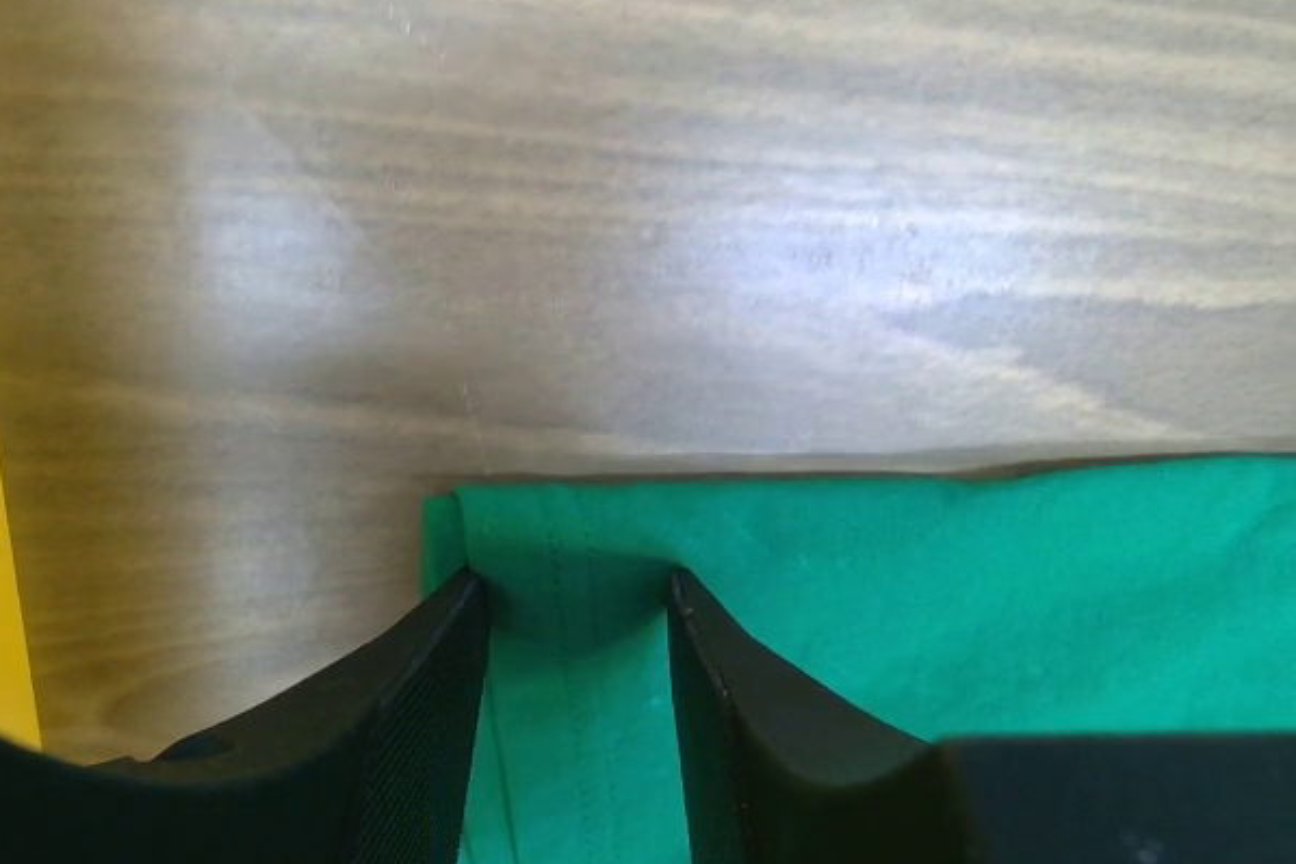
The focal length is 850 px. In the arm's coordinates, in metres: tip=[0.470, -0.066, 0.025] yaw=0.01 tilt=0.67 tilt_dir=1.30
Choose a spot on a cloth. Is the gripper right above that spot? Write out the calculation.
Cloth: pixel (1106, 598)
Where the gripper would land: (570, 564)
Gap right in the image ≈ 0.118 m
Gap up in the image ≈ -0.018 m
Image right, in the arm's axes = (cos(yaw), sin(yaw)) = (cos(0.01), sin(0.01)) = (1.000, 0.010)
Image up, in the arm's axes = (-sin(yaw), cos(yaw)) = (-0.010, 1.000)
Move = gap right × image right + gap up × image up = 0.118 × (1.000, 0.010) + (-0.018) × (-0.010, 1.000) = (0.118, -0.017) m
Goal = tip + move = (0.470, -0.066) + (0.118, -0.017) = (0.588, -0.083) m
Length of the move = √(0.118² + (-0.017)²) = 0.119 m
Lined up (within 0.02 m)? 0.119 ≥ 0.02, so no
